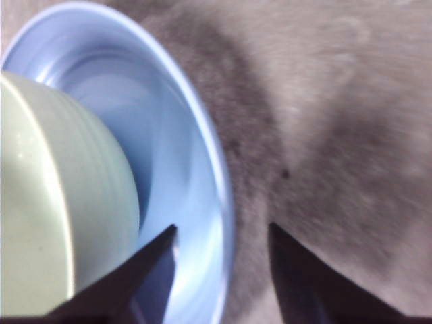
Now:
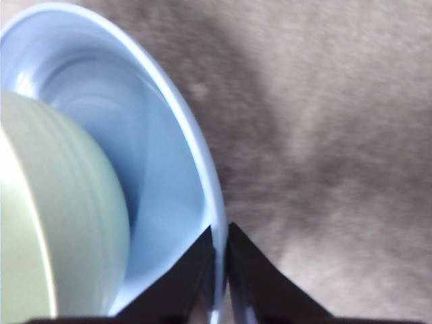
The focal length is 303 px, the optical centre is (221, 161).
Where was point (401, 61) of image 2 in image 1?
out of view
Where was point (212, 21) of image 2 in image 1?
out of view
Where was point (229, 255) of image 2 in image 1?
on the gripper
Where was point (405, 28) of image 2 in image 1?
out of view
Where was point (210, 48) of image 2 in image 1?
out of view
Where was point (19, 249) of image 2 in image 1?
out of view
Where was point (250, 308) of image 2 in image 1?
on the gripper
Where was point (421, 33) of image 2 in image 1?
out of view
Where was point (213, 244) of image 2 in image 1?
on the gripper
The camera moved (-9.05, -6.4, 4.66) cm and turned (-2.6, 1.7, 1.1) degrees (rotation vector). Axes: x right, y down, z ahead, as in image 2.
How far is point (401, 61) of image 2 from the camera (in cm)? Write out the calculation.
Match in image 1: out of view, so can't triangulate
Depth ≈ 9.4 cm
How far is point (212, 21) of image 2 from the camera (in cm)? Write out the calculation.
Match in image 1: out of view, so can't triangulate
Depth ≈ 12.2 cm
